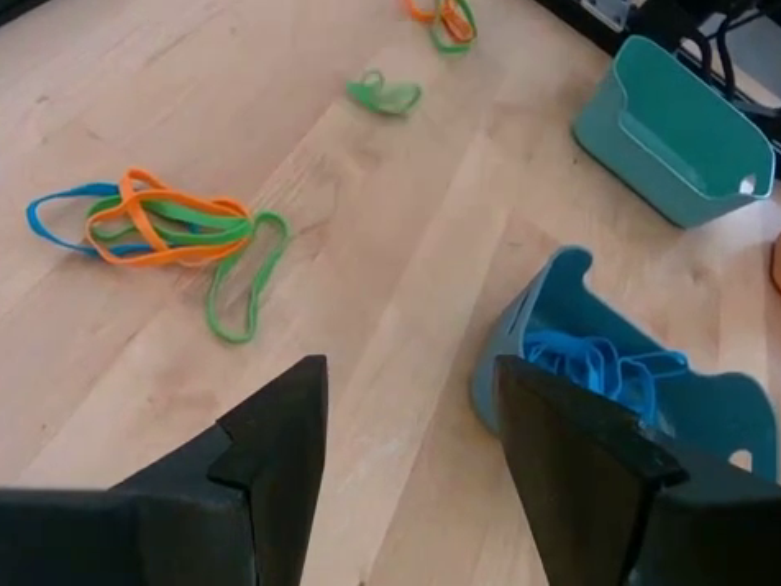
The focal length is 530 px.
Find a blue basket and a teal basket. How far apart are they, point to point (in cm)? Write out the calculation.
Blue basket: pixel (714, 407), depth ≈ 30.3 cm
Teal basket: pixel (660, 128), depth ≈ 47.3 cm
Difference in the image plane ≈ 22.4 cm
Depth difference = 47.3 − 30.3 = 17.0 cm
Straight-line distance = √(difference in the image plane² + depth difference²) = √(22.4² + 17.0²) = 28.1 cm
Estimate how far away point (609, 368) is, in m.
0.298
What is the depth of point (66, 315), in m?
0.227
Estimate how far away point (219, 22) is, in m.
0.341
